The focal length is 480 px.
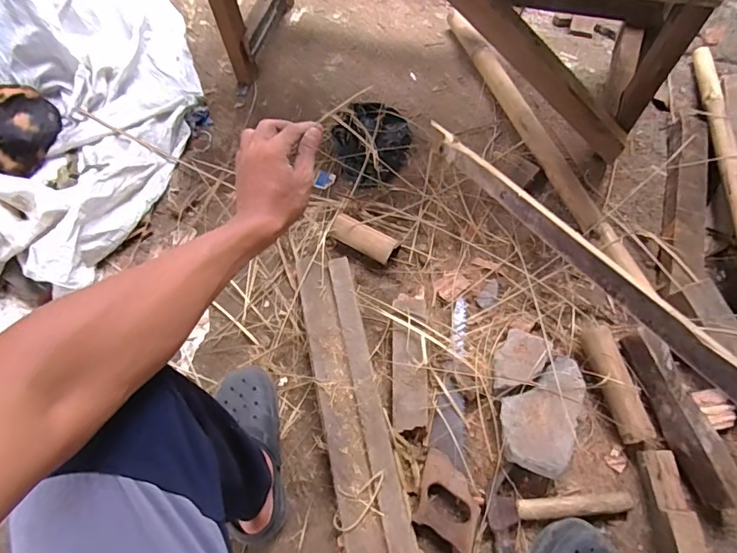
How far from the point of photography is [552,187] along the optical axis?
974 mm

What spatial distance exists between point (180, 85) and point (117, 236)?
413 mm

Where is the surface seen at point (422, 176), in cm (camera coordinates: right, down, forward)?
(11.5, -21.3, 102.0)

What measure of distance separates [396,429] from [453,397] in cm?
11.1

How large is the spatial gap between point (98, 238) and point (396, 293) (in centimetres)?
60.8

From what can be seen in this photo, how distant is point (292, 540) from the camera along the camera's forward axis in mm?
759

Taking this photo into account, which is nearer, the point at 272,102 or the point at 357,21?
the point at 272,102

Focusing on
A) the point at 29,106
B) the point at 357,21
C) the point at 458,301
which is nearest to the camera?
the point at 458,301

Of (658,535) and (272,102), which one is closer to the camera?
(658,535)

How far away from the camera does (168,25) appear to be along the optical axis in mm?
1199

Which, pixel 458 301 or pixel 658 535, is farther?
pixel 458 301

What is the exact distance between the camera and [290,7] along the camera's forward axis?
1300 millimetres

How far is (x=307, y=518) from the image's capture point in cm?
77.3

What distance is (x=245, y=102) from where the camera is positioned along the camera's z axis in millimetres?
1149

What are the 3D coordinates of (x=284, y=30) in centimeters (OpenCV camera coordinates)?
(-22.0, -64.5, 125.7)

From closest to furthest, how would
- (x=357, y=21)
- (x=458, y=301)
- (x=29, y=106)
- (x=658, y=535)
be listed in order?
(x=658, y=535)
(x=458, y=301)
(x=29, y=106)
(x=357, y=21)

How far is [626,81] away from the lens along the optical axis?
925 millimetres

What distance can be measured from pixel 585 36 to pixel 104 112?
3.930 feet

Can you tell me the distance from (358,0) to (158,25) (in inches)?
20.56

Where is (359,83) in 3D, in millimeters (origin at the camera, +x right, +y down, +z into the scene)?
(-21, -472, 1170)

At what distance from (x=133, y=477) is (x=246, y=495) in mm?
312

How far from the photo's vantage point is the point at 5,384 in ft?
0.84

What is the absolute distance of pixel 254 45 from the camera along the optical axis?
113.4 centimetres
